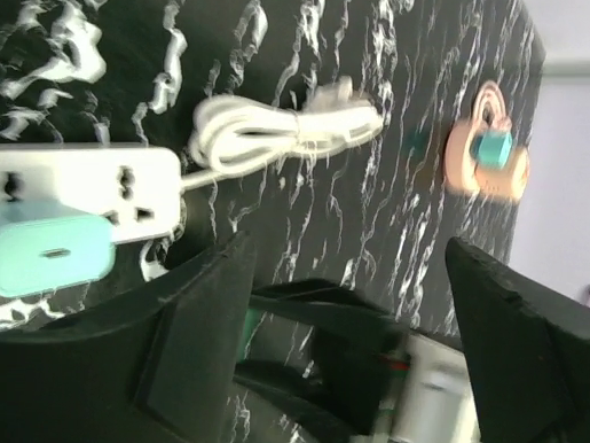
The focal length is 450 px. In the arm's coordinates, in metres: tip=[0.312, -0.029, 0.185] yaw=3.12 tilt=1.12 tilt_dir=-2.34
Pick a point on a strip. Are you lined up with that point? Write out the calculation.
Strip: pixel (80, 185)
Going straight down, the gripper lands at: (127, 194)
Error right in the image ≈ -0.022 m
Error up in the image ≈ 0.008 m
Image right, in the arm's axes = (cos(yaw), sin(yaw)) = (cos(3.12), sin(3.12)) = (-1.000, 0.022)
Image up, in the arm's axes = (-sin(yaw), cos(yaw)) = (-0.022, -1.000)
Move = error right * image right + error up * image up = -0.022 * (-1.000, 0.022) + 0.008 * (-0.022, -1.000) = (0.022, -0.008) m
Goal = tip + move = (0.312, -0.029) + (0.022, -0.008) = (0.334, -0.037) m
Length of the move = sqrt(0.022^2 + (-0.008)^2) = 0.023 m
Lined up (within 0.02 m)? 0.023 >= 0.02, so no
